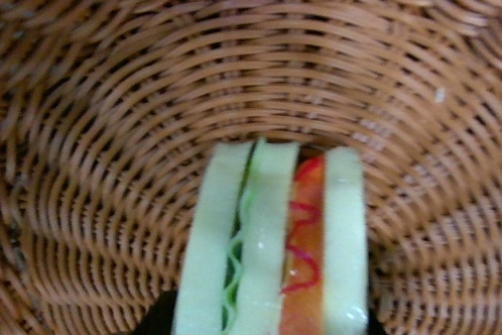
Question: Which half of the photo would a careless crop have to discard to lose the part of the basket at (x=448, y=54), left or right?
A: left
B: right
Answer: B

Question: Starting from the centre of the picture, which direction leads toward the basket at (x=448, y=54), right or left?
A: right
B: left
Answer: A

